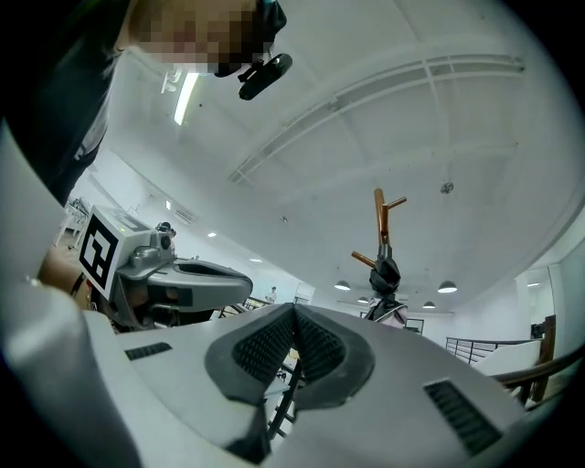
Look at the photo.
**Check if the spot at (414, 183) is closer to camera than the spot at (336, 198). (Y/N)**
Y.

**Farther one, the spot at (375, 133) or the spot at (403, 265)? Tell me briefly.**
That would be the spot at (403, 265).

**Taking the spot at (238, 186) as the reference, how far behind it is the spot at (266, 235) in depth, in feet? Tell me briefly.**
2.6 ft, approximately.

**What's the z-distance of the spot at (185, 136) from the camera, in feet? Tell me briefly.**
The spot at (185, 136) sits about 7.8 ft away.

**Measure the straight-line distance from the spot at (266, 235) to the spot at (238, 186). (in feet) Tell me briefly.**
About 5.3 ft apart.

